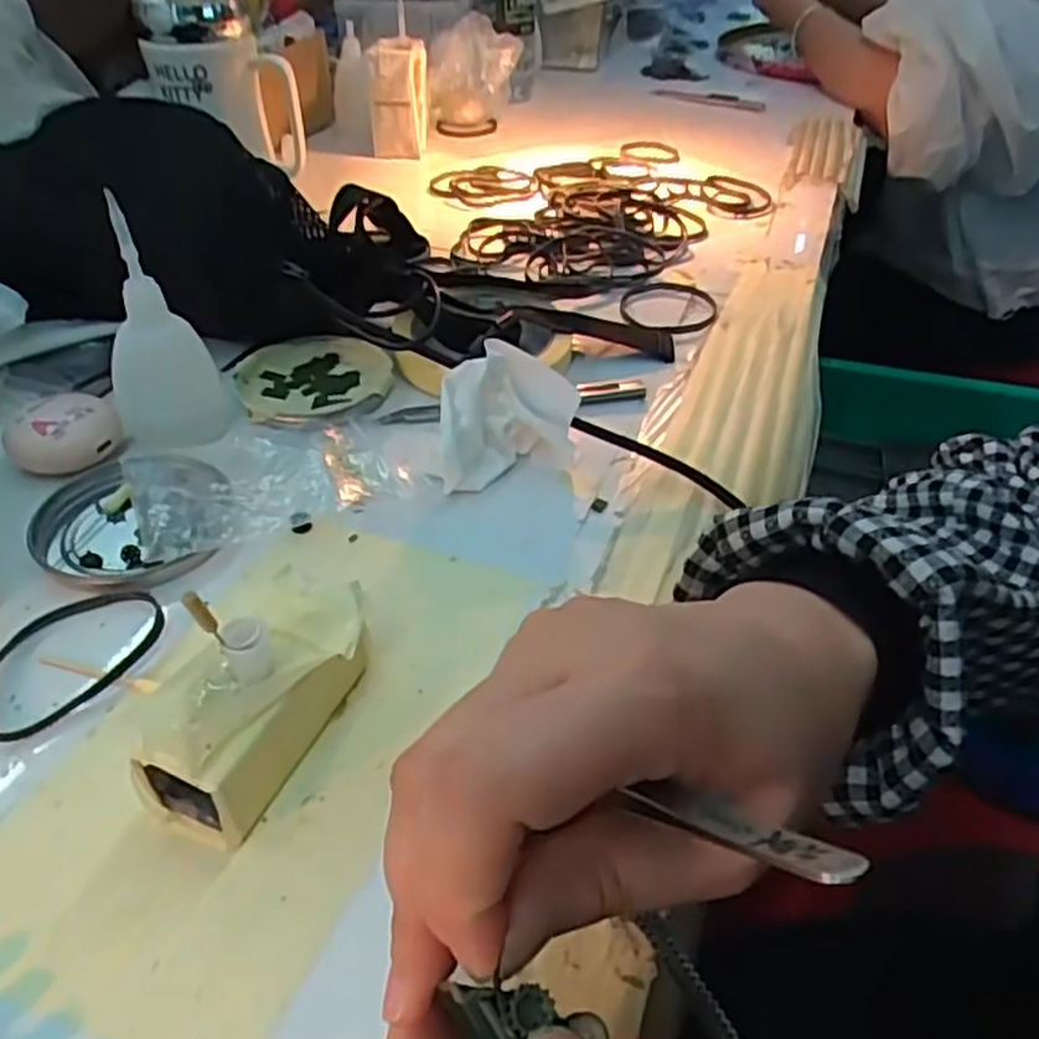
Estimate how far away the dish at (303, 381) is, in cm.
43.9
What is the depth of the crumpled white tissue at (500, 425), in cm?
37.9
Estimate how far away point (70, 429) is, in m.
0.368
